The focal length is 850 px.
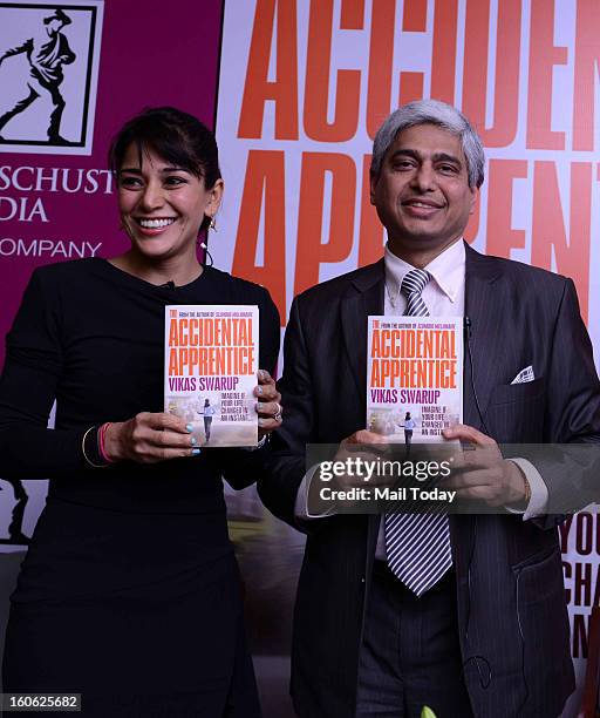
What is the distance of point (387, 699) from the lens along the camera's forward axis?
166cm

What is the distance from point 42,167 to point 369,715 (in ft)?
7.44

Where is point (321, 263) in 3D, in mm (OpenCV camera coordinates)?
(77, -337, 2990)

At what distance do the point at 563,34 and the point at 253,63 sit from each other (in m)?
1.10

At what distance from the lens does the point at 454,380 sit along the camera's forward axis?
149 cm

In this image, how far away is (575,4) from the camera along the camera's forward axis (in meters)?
3.00

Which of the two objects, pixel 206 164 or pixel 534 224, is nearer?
pixel 206 164

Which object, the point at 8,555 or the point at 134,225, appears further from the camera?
the point at 8,555

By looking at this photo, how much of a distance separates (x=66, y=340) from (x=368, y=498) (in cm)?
66

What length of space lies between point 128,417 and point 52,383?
0.16 metres

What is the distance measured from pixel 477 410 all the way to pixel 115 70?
6.95 feet

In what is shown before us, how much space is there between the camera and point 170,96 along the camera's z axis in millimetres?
3066

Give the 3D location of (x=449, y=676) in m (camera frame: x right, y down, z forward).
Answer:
(0.29, 0.61, 1.64)

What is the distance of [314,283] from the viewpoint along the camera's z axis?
2.98 m

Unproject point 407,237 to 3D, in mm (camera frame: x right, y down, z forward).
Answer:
(224, -254, 1771)

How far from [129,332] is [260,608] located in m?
1.58

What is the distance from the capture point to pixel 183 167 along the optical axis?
1.70 metres

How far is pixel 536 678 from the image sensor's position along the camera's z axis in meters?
1.63

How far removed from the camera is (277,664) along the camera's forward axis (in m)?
2.93

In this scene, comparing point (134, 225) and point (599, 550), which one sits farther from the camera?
point (599, 550)

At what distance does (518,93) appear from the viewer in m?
2.96
